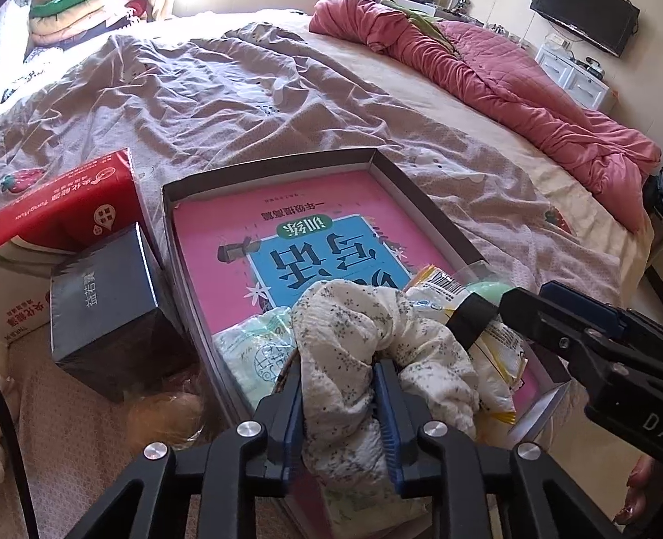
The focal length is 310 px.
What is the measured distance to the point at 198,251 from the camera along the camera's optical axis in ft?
0.740

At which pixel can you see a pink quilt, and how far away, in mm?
[501,76], 624 mm

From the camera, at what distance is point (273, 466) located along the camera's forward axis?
0.218 feet

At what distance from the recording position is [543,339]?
104mm

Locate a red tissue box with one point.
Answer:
[43,234]

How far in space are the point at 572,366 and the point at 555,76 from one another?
2.222 metres

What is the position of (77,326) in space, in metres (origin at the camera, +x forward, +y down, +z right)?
(0.124, 0.027, -0.136)

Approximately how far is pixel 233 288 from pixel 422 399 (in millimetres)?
161

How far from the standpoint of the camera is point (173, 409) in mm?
139

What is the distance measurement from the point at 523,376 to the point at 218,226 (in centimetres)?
28.1

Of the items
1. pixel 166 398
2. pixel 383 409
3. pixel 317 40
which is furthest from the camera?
pixel 317 40

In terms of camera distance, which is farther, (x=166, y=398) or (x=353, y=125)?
(x=353, y=125)

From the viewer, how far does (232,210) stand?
0.257 meters

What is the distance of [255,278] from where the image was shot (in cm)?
22.4

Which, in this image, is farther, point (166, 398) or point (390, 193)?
point (390, 193)

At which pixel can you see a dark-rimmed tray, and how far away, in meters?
[425, 198], 0.284 meters

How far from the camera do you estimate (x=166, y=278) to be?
19.2cm

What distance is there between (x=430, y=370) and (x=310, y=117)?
0.346 m

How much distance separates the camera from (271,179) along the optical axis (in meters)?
0.286

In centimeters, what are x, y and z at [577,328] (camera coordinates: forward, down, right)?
(9.7, 2.2, 10.0)

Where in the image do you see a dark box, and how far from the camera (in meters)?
(104, 309), 0.132 meters

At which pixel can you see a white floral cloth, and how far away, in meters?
[348,330], 0.119 meters
